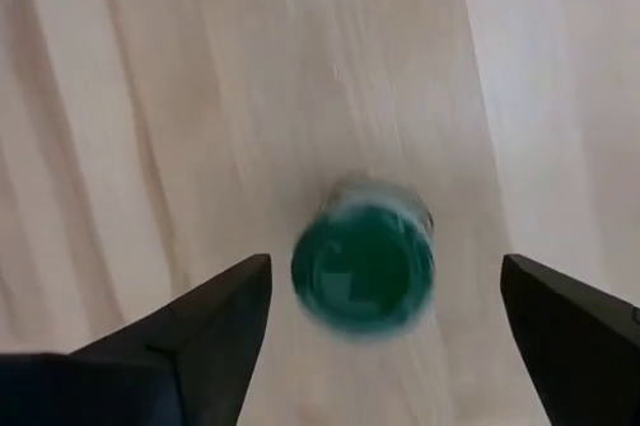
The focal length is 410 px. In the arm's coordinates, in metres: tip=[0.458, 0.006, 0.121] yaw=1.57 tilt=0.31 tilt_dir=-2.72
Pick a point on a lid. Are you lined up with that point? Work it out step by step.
Lid: pixel (361, 270)
Spot straight below the gripper: (387, 256)
Gap right in the picture: about -0.008 m
Gap up in the picture: about -0.004 m
Picture right, in the arm's axes = (cos(yaw), sin(yaw)) = (cos(1.57), sin(1.57)) = (0.001, 1.000)
Picture up, in the arm's axes = (-sin(yaw), cos(yaw)) = (-1.000, 0.001)
Move = gap right * picture right + gap up * picture up = -0.008 * (0.001, 1.000) + (-0.004) * (-1.000, 0.001) = (0.004, -0.008) m
Goal = tip + move = (0.458, 0.006) + (0.004, -0.008) = (0.462, -0.002) m
Length of the move = sqrt(0.004^2 + (-0.008)^2) = 0.009 m
Lined up (within 0.02 m)? 0.009 < 0.02, so yes
